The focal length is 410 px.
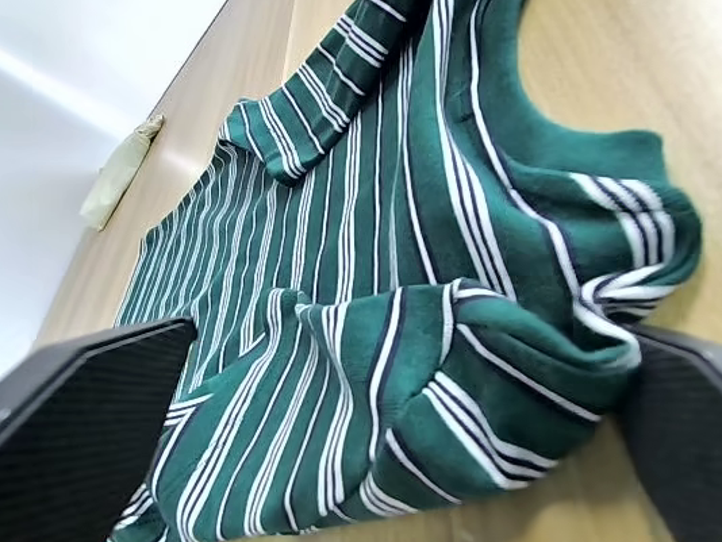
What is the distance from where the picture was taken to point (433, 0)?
186mm

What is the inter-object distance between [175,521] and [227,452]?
0.035 m

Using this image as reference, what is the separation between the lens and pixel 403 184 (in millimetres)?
146

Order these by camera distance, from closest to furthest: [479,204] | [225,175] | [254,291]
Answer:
1. [479,204]
2. [254,291]
3. [225,175]

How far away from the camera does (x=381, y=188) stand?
174mm

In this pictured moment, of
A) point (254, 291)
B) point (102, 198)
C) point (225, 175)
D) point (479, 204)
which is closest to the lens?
point (479, 204)

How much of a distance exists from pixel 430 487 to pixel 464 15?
6.89 inches

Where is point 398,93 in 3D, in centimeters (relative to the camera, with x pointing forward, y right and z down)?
(19.7, 1.8, -8.5)

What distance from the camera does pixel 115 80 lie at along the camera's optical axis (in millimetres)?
881

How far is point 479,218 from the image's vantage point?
11.1cm

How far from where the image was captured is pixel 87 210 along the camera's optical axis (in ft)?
2.155

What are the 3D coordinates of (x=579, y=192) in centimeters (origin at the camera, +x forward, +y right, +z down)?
(9.6, 5.3, -1.9)

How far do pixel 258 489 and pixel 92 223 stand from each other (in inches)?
26.20

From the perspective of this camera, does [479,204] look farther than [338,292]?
No

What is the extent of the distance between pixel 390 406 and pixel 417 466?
0.016 m

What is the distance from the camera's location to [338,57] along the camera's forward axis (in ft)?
0.742

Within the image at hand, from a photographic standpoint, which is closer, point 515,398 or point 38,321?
point 515,398

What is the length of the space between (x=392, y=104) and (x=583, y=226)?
0.429 ft

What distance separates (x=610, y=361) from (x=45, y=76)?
1110 millimetres

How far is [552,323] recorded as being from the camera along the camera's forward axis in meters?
0.090

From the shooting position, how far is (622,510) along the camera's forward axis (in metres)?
0.078

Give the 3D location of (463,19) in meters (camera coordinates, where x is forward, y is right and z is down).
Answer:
(0.168, 0.042, -0.103)

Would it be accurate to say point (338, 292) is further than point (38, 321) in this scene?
No
